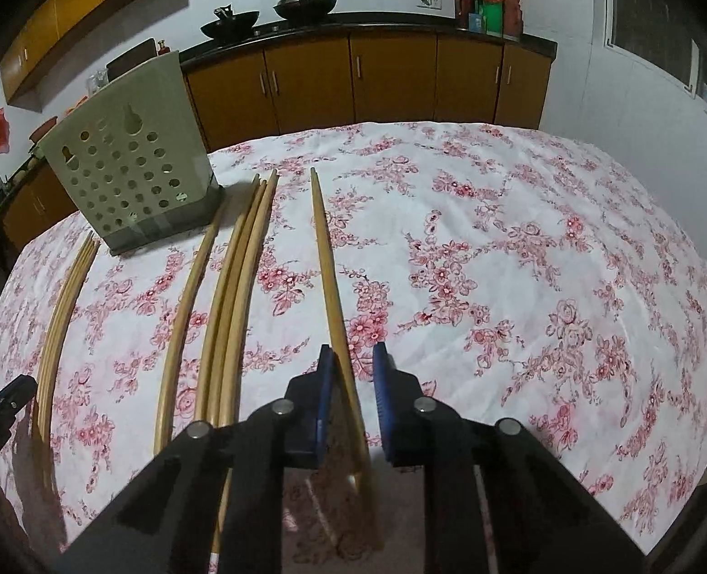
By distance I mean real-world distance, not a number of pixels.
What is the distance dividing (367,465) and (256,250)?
0.474ft

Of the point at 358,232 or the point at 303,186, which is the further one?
the point at 303,186

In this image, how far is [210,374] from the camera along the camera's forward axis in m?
0.13

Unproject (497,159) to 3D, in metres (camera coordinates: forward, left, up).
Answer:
(0.254, -0.157, 0.139)

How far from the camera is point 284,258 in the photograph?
0.18m

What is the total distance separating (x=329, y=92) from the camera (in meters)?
1.07

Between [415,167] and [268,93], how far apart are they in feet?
3.88

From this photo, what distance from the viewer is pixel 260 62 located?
0.88 m

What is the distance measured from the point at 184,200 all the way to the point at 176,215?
0.056ft

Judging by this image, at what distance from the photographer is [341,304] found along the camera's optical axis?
151 millimetres

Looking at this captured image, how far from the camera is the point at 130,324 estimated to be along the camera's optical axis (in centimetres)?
14.9

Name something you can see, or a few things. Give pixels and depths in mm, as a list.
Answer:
- single chopstick (330, 280): 160 mm

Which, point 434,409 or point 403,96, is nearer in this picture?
point 434,409

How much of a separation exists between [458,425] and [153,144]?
229 mm

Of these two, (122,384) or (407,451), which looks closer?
(407,451)

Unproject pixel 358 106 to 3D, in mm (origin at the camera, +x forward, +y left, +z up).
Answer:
(1143, -27, 870)

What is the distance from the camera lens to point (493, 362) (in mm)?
124

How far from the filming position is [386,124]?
306mm
